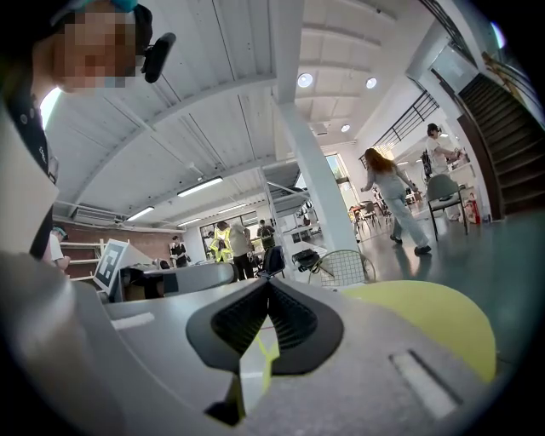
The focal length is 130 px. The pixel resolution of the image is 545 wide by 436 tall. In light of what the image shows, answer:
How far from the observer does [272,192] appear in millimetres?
2403

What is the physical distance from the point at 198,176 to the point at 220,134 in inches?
53.41

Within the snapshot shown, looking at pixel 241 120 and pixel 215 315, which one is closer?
pixel 215 315

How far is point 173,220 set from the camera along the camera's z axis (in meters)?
4.128

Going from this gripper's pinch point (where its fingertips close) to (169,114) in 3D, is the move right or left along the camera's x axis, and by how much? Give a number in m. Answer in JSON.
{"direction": "left", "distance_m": 1.189}

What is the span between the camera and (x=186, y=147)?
1.856 m

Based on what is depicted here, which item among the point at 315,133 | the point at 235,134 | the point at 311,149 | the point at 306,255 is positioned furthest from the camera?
the point at 315,133

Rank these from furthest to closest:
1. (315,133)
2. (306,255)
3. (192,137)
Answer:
(315,133) > (192,137) > (306,255)

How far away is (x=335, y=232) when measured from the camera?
110.6 centimetres

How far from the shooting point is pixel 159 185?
2476mm

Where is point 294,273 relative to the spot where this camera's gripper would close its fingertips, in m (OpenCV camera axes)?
(0.269, 0.601, 1.234)

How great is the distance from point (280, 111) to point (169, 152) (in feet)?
6.322

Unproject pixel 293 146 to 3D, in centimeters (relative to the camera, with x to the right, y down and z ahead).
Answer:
(26.4, -78.9, 137.7)

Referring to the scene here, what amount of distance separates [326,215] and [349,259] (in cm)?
47.8

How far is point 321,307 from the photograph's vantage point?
0.232ft

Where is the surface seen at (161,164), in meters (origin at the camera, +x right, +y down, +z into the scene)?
(-2.097, -0.965, 1.941)

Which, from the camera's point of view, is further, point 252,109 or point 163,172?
point 163,172

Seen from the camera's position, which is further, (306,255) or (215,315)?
(306,255)

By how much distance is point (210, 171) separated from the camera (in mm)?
2786

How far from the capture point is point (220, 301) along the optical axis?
0.072 m

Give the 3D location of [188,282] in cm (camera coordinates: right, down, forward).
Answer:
(-8.0, 6.6, 10.5)

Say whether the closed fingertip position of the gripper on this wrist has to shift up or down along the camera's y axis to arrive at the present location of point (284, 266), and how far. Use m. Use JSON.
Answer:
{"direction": "down", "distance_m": 0.847}

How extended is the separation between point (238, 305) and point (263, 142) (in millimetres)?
2775

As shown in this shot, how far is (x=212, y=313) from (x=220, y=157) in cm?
288.3

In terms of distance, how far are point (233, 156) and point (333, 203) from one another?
89.21 inches

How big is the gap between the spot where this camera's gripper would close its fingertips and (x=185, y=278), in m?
0.078

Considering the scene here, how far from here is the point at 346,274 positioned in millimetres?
1075
